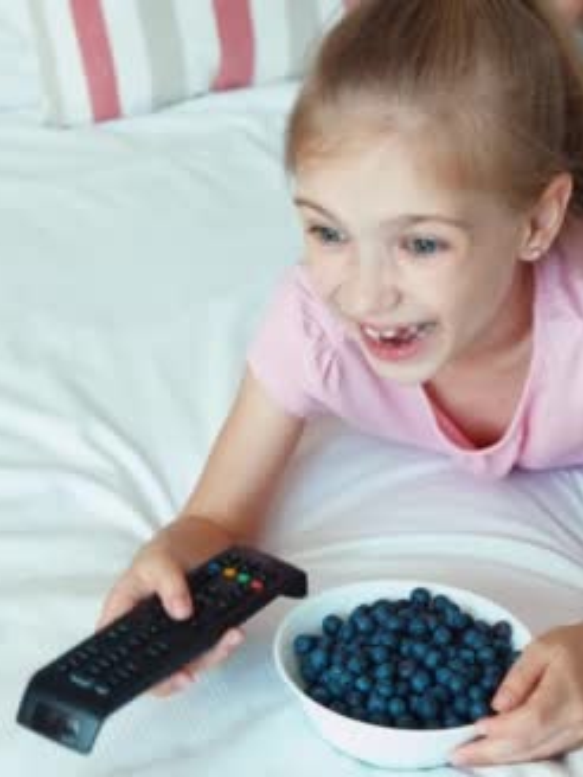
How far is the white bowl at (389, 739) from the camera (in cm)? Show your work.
Edge pixels: (272, 642), (530, 642)
Actual size ~ 13.9 cm
Apparent size = 530 - 272 = 258 px
Focal length ~ 1430 px
Distance from the camera = focal length * actual size / apparent size = 1430 * 13.9 / 258 = 77.0 cm
